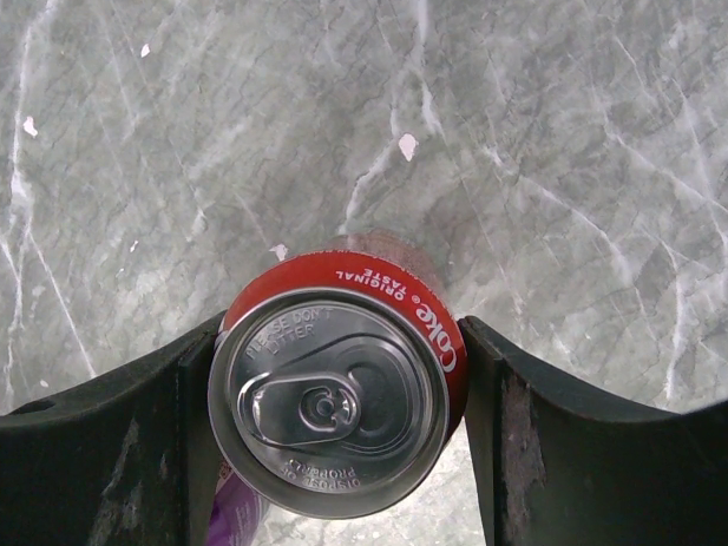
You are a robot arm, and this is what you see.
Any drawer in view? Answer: no
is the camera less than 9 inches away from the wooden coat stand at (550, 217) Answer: This image doesn't seem to have a wooden coat stand in it.
